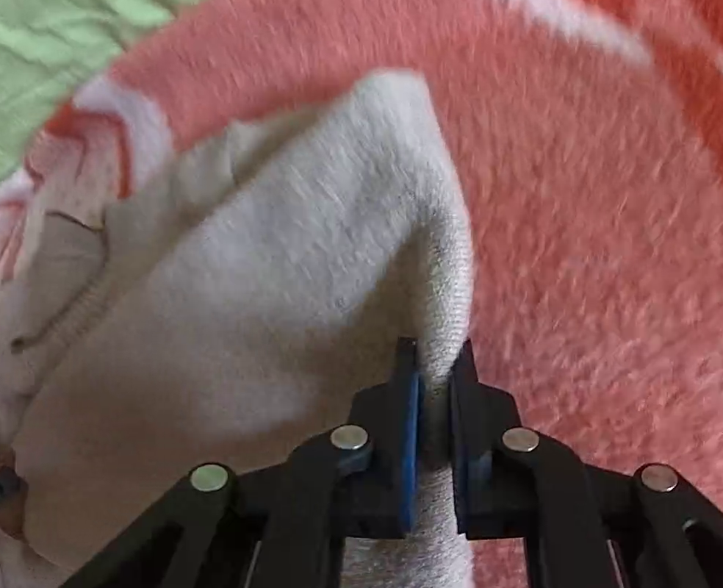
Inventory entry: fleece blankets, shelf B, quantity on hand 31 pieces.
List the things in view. A black gripper, a light grey-beige fabric item, a fuzzy red and white blanket, and a pale green cloth are in view.
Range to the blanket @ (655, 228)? 10.5 cm.
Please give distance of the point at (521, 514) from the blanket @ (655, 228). 8.6 cm.
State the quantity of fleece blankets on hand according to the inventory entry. The entry lists 31 pieces on hand.
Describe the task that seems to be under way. A black gripper seems to be picking up or folding a light grey-beige piece of fabric.
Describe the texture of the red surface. It looks soft and fuzzy, with a short plush pile.
